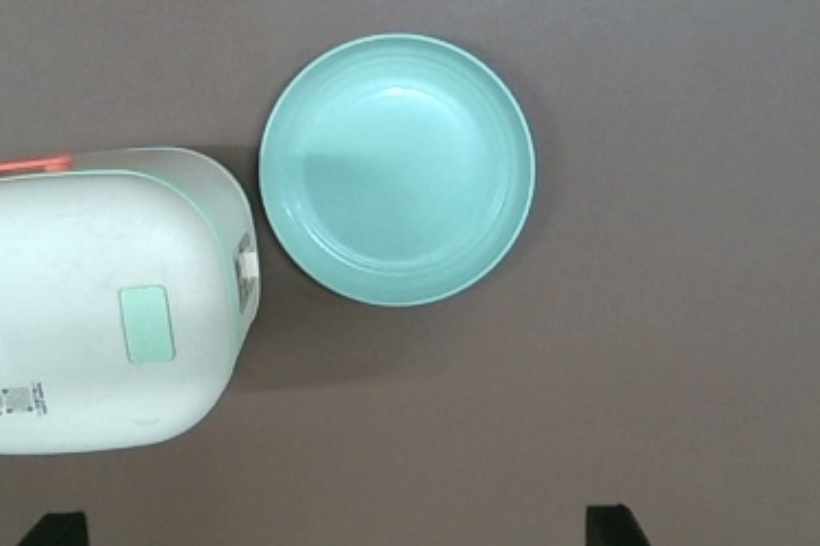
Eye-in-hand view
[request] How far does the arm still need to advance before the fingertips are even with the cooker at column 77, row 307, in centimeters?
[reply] 30.0 centimeters
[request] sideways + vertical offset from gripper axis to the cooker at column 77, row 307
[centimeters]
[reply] left 16.8 centimeters / down 3.9 centimeters
